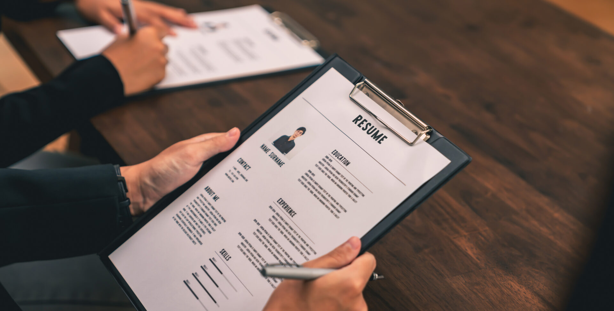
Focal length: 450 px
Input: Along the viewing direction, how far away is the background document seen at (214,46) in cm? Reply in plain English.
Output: The background document seen at (214,46) is at a depth of 56.8 cm.
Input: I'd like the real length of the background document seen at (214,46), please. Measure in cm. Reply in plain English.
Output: The length of the background document seen at (214,46) is about 32.8 cm.
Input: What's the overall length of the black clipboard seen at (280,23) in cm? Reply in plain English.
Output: The span of the black clipboard seen at (280,23) along its longest direction is 32.3 cm.
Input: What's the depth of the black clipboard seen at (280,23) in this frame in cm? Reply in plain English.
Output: Looking through the camera, the black clipboard seen at (280,23) is about 61.6 cm away.
